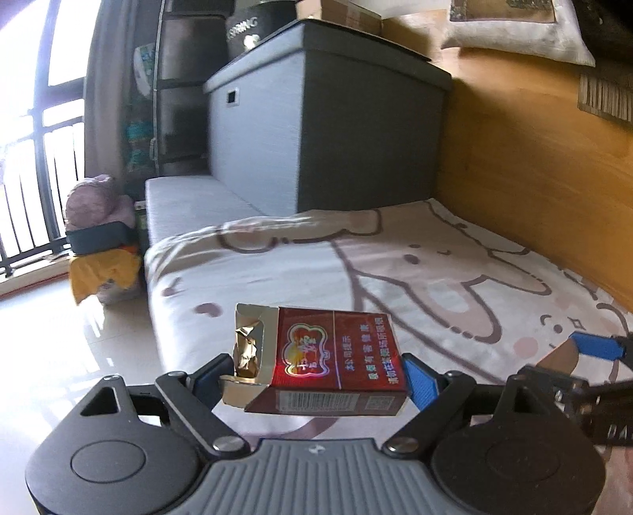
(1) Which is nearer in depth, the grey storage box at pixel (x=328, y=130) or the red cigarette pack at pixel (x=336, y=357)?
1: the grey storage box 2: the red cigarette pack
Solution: 2
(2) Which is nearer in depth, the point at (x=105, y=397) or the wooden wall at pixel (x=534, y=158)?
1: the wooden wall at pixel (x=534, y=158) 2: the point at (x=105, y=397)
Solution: 2
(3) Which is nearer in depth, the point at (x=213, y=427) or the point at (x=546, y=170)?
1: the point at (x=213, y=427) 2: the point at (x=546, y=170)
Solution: 1
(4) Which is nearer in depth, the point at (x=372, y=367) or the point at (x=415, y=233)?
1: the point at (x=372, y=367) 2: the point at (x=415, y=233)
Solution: 1
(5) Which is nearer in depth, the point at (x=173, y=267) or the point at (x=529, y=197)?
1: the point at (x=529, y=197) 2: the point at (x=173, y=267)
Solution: 2
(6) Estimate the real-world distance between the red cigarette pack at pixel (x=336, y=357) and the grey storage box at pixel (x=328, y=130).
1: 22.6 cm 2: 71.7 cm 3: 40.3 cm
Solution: 3
